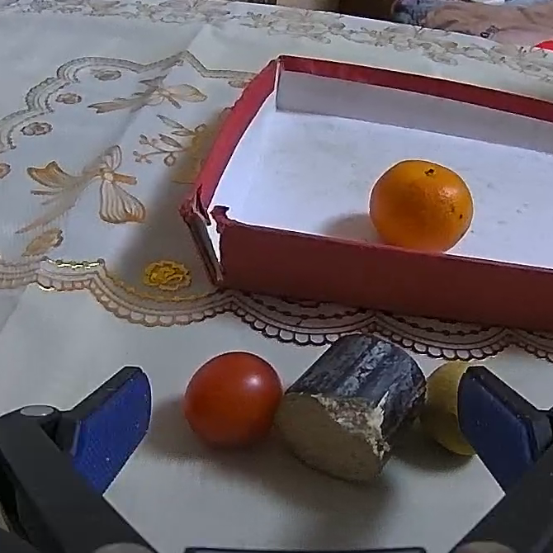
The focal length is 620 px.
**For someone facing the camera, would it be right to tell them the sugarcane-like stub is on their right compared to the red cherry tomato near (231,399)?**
no

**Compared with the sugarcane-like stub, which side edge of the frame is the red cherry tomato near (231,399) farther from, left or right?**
right

